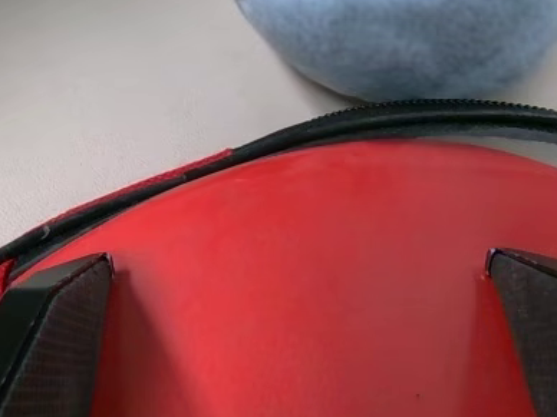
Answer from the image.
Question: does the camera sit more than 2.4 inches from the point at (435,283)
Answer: yes

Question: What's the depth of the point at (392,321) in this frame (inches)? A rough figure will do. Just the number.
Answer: 4

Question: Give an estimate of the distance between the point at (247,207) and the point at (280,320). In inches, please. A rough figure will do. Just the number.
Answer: 1

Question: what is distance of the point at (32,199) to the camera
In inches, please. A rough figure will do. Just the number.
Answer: 5

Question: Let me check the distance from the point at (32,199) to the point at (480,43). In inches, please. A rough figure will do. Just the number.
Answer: 4

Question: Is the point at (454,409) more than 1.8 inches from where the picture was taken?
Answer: yes

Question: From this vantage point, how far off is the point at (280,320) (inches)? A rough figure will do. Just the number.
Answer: 4

